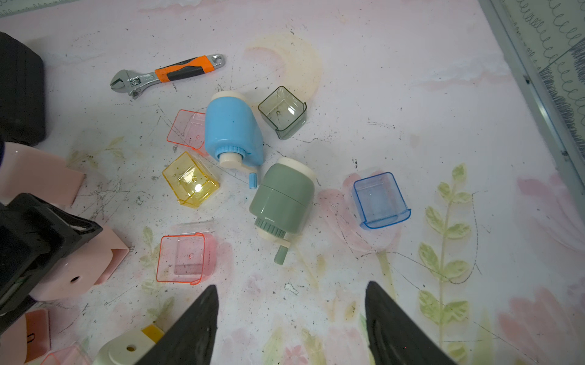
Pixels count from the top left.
Input: Check whether the distance from the camera to the surface at x=91, y=171 exceeds 70 cm.
Output: No.
Input: Which is closer to where the photo was taken from, the mat at x=412, y=95 or the surface at x=446, y=293?
Output: The surface at x=446, y=293.
Input: Quick check: how far is the green sharpener at x=282, y=202 from the surface at x=68, y=323?
Output: 33.7 cm.
Input: Along the viewing direction, how far away is the pink tray at x=184, y=259?
Output: 27.8 cm.
Input: The mat at x=412, y=95 and the surface at x=446, y=293: distance?
Output: 25.0 cm.
